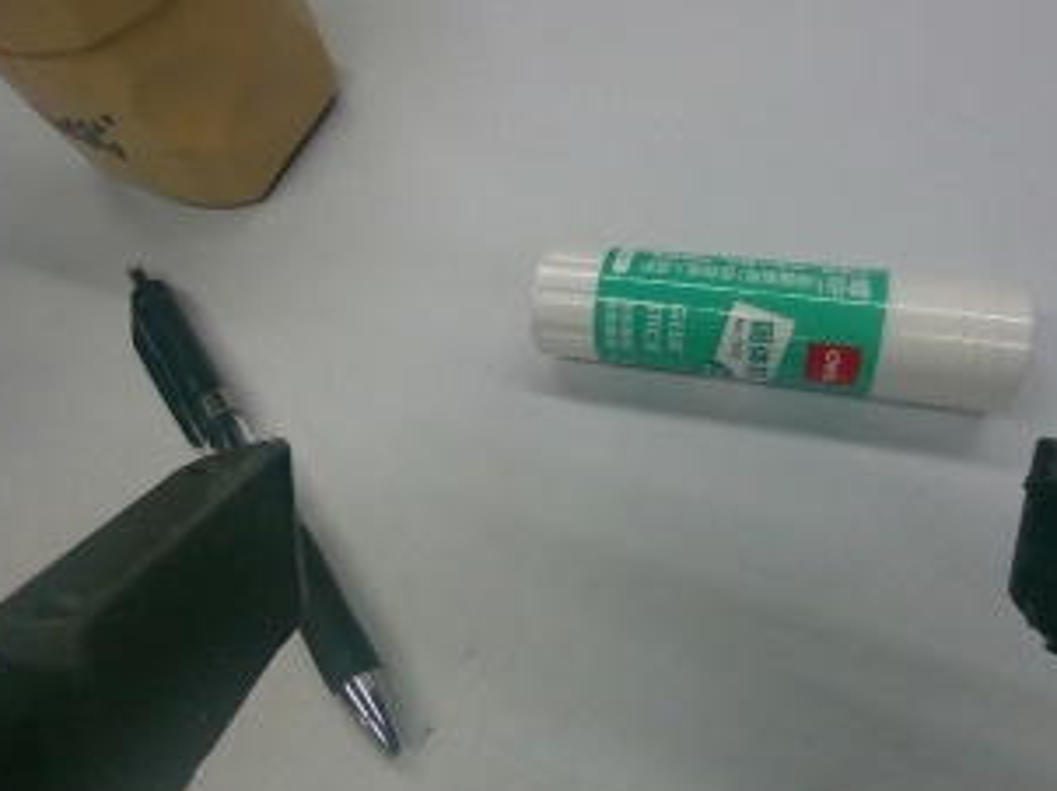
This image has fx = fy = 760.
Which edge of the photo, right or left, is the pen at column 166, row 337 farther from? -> Right
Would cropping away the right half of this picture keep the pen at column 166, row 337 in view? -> Yes
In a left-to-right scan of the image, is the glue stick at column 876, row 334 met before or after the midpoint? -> After
